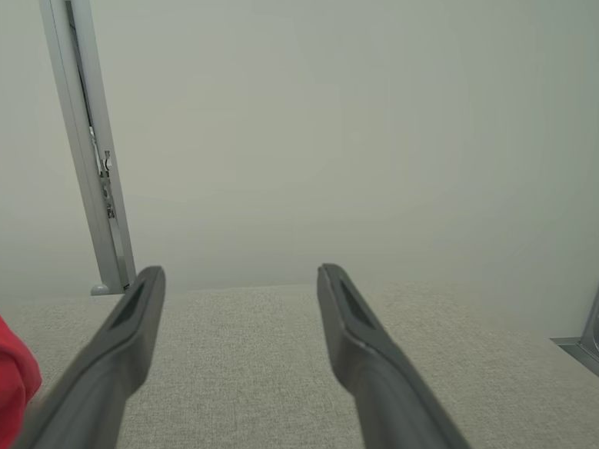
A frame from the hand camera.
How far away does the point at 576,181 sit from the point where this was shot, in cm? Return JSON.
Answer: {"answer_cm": 76.5}
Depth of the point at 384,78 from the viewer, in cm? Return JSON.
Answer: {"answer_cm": 65.3}
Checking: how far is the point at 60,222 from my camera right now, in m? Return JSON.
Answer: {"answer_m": 0.651}
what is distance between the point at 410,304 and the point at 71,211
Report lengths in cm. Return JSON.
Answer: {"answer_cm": 58.7}
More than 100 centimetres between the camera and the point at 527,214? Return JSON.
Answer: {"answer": false}
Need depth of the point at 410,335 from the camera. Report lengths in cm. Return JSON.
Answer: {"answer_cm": 38.6}
